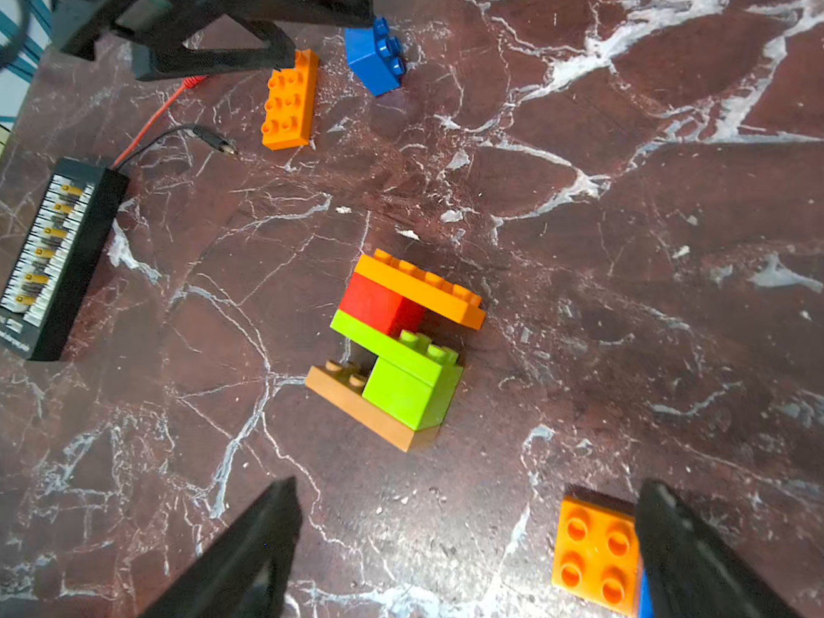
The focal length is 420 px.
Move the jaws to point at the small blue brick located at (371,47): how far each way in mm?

Left: 56 millimeters, then up: 82 millimeters

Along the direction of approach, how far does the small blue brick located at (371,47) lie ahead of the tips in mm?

Roughly 208 millimeters

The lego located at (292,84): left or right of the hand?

Left

